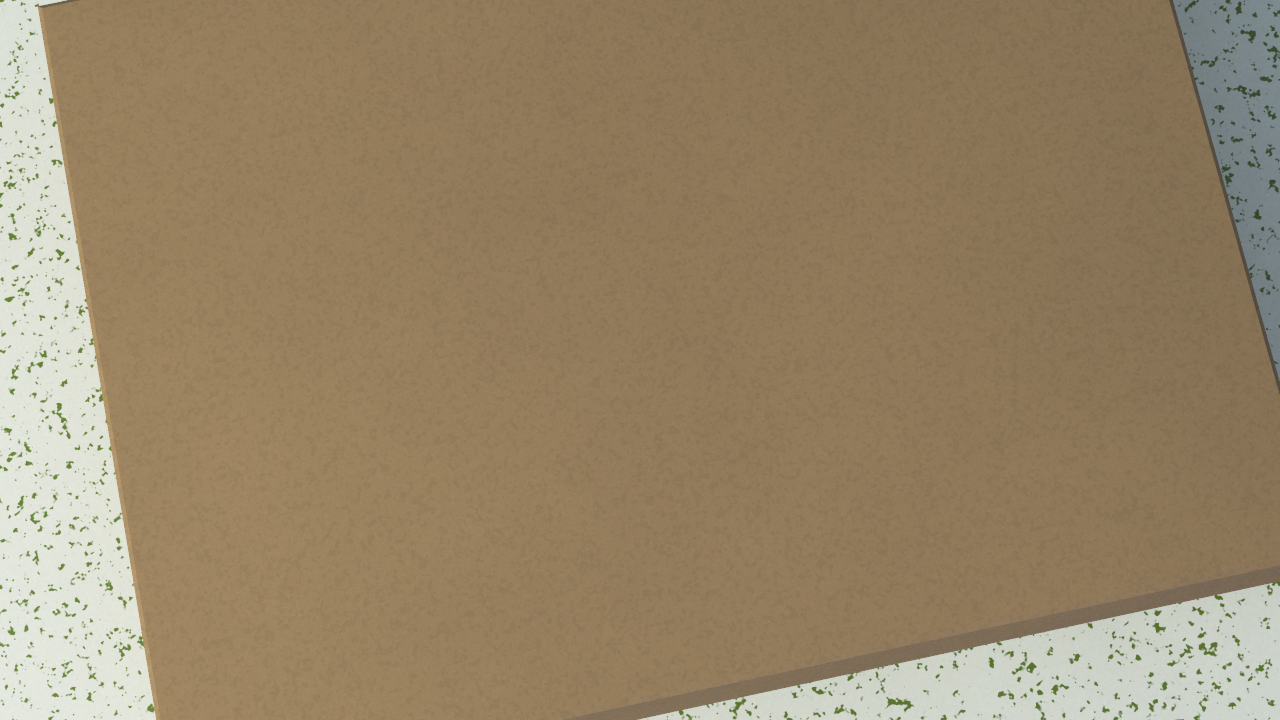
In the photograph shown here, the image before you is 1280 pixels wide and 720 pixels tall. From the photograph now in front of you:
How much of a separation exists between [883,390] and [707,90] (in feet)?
0.180

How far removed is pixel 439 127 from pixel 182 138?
1.58 inches

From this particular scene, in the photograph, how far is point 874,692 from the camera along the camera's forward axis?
389mm

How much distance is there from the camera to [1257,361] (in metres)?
0.371

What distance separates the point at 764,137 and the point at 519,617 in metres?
0.084

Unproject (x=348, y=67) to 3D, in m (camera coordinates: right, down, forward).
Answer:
(-0.046, -0.046, 0.384)

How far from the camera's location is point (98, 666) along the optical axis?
0.391m

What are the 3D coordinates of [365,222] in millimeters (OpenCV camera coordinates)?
(-42, -21, 378)

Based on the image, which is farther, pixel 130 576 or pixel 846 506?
pixel 130 576

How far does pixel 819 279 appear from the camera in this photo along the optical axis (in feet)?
1.230

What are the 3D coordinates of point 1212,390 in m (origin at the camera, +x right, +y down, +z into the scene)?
(0.087, 0.005, 0.370)

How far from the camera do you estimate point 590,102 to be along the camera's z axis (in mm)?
382

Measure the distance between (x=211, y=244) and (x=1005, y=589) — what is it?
132 mm

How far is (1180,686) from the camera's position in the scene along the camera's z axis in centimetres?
38.9

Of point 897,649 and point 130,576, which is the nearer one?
point 897,649

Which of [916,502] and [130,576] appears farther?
[130,576]

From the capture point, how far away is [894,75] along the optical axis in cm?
38.2

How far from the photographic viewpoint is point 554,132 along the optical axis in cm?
38.1

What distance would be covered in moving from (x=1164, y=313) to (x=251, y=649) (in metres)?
0.147

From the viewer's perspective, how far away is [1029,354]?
14.64 inches

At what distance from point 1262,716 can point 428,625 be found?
0.134 m
